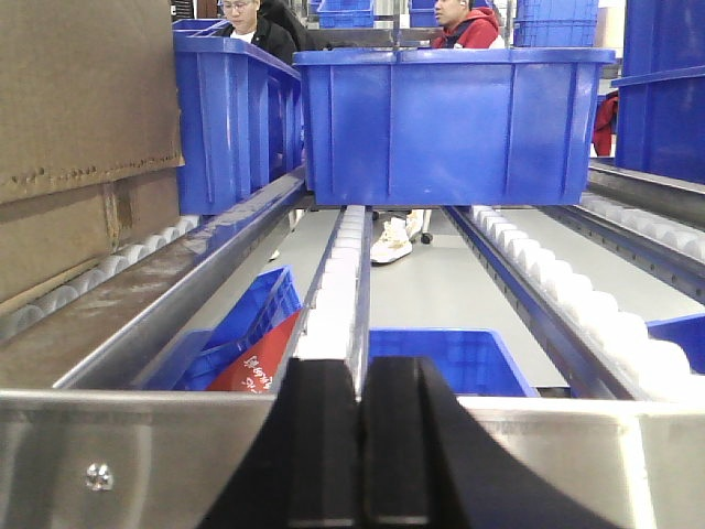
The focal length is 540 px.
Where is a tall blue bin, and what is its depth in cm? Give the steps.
Pixel: (238, 93)
Opposite edges: (236, 40), (241, 199)
Apparent span = √((241 − 236)² + (199 − 40)²) = 159 px
Physical span ≈ 16.0 cm
Depth = focal length × physical span ÷ apparent span = 540 × 16.0 ÷ 159 = 54.3 cm
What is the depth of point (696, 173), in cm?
77.9
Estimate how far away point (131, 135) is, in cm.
41.9
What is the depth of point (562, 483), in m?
0.149
